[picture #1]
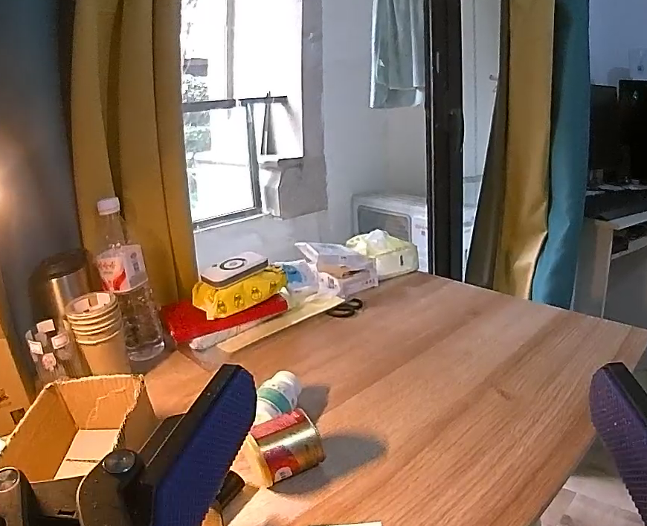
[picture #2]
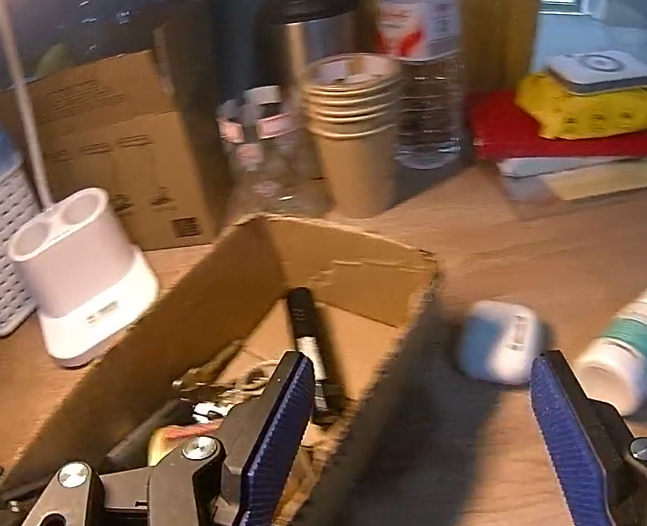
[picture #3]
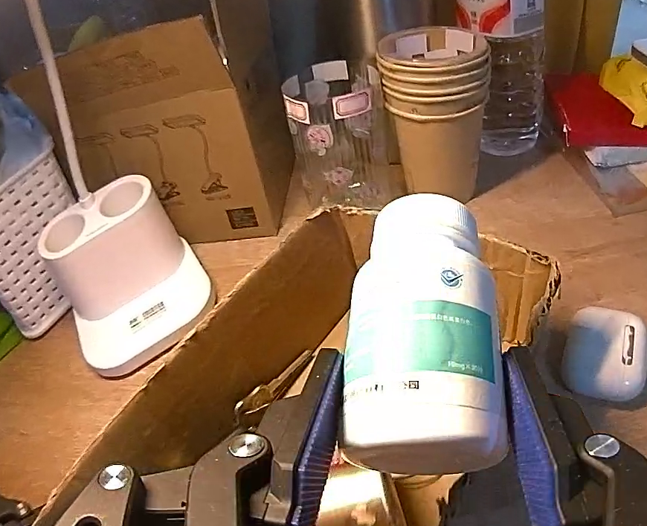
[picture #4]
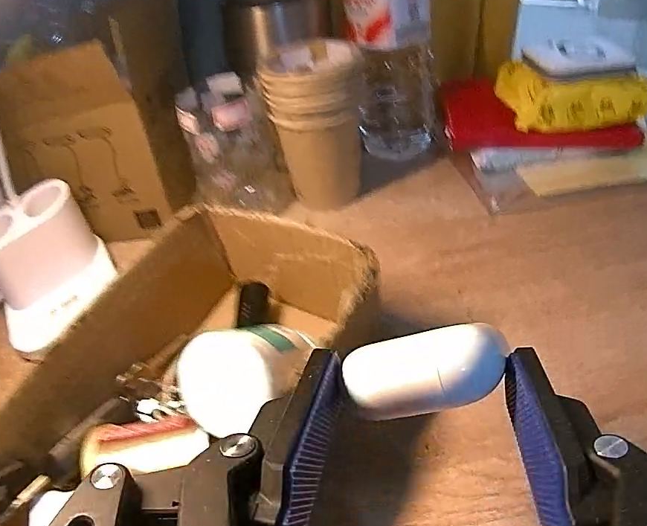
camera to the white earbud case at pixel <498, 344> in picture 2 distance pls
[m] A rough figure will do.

0.24

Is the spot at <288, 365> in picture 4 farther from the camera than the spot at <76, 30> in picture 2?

no

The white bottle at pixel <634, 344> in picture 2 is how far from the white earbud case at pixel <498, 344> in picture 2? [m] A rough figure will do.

0.08

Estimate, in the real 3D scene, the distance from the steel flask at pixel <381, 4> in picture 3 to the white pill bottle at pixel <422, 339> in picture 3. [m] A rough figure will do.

0.26

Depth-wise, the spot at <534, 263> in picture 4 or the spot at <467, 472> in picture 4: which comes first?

spot at <467, 472> in picture 4

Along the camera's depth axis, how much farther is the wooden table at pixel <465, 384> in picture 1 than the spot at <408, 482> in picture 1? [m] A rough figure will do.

0.12

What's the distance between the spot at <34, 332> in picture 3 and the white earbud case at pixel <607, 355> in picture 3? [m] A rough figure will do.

0.38

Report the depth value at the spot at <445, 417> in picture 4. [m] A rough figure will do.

0.22

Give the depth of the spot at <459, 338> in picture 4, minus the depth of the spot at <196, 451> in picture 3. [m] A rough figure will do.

-0.10

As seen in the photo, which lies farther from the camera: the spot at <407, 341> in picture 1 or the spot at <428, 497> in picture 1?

spot at <407, 341> in picture 1

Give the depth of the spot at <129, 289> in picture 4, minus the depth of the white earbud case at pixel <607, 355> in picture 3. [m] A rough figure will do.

0.05

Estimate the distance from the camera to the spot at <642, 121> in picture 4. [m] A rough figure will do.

0.33

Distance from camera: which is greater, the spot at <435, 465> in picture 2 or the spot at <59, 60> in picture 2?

spot at <59, 60> in picture 2

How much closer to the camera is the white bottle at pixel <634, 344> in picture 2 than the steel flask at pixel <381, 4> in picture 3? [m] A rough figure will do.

0.09

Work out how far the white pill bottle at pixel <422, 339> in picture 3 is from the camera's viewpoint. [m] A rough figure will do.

0.10

